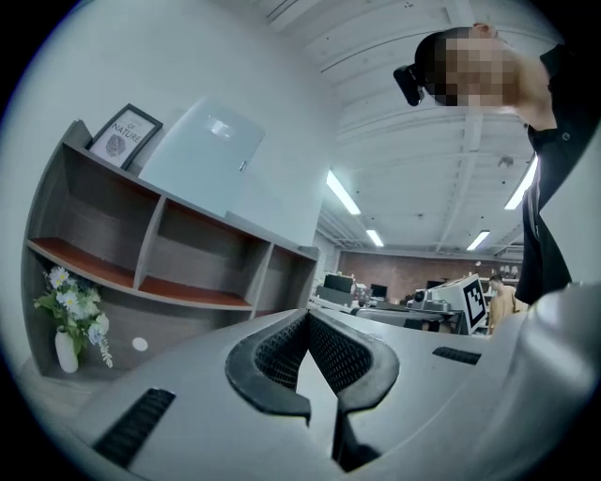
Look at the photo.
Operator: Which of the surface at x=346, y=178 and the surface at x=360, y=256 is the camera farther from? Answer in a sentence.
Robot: The surface at x=360, y=256 is the more distant one.
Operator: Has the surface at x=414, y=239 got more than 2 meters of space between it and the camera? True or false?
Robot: true
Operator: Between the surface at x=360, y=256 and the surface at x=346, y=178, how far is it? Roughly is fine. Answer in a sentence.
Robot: That's roughly 3.5 meters.
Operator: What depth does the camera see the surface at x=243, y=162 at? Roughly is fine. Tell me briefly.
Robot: Depth: 0.4 meters.
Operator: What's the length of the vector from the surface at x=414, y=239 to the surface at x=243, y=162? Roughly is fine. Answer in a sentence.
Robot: I'd say 5.0 meters.
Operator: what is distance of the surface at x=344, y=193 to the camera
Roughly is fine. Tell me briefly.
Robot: Roughly 2.0 meters from the viewpoint.
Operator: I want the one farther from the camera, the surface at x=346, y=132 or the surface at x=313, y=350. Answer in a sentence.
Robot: It would be the surface at x=346, y=132.
